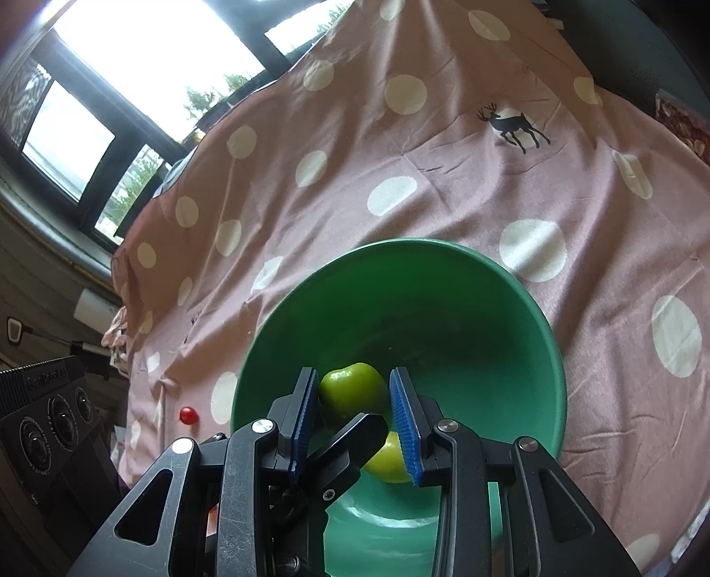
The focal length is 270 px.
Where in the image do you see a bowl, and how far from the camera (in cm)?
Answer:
(510, 284), 11.4 centimetres
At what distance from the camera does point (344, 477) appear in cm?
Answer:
8.2 centimetres
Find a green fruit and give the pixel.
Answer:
(353, 391)
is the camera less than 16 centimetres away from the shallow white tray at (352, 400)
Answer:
I don't see the shallow white tray anywhere in the frame.
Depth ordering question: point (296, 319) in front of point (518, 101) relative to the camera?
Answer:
Yes
